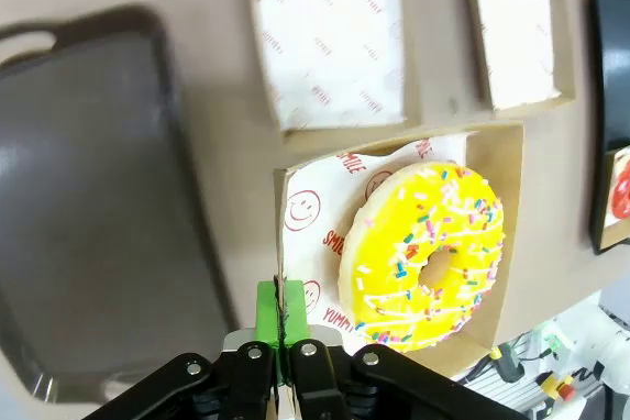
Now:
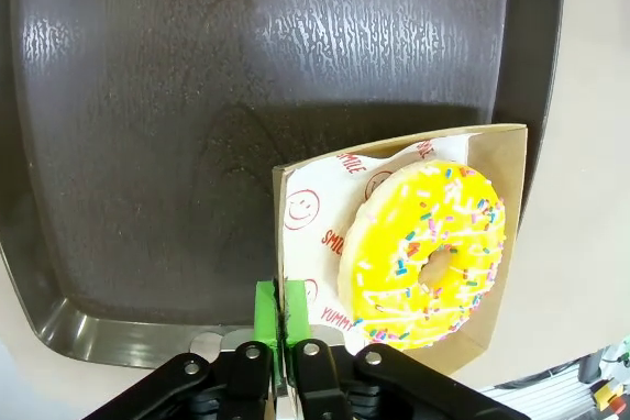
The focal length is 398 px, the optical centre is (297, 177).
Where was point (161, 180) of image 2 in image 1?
[60, 319]
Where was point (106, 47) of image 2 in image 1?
[18, 266]
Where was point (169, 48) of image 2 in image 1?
[42, 264]
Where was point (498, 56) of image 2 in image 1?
[193, 230]
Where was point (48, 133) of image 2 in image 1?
[8, 303]
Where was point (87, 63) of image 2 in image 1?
[13, 273]
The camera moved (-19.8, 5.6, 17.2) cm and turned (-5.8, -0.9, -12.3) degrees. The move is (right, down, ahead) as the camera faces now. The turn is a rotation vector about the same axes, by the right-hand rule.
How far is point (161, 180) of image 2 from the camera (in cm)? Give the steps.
Same point in image 1: (60, 319)
Lens distortion: too large to triangulate
Estimated depth ≈ 19.3 cm
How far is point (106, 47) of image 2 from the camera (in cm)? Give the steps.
Same point in image 1: (18, 266)
Lens distortion: too large to triangulate
Estimated depth ≈ 16.4 cm
